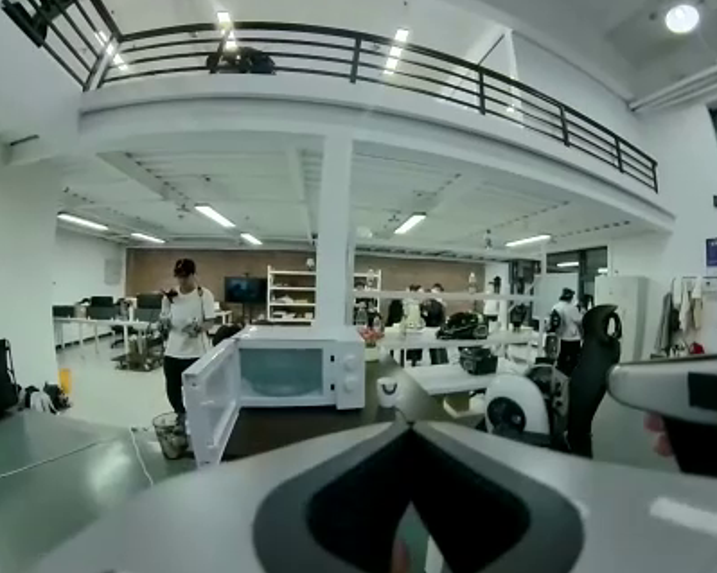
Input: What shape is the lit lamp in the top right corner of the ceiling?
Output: Round
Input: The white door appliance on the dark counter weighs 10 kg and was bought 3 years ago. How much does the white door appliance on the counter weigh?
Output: It weighs 10 kg.
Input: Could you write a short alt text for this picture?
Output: A gripper's view of a bright, busy workshop with a railed balcony overhead and people working in the background.
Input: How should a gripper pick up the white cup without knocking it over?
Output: Approach it slowly, grip it gently around its sides, and keep it upright while lifting.
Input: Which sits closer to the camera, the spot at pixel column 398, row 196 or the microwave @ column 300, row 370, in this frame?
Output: That's the microwave @ column 300, row 370.
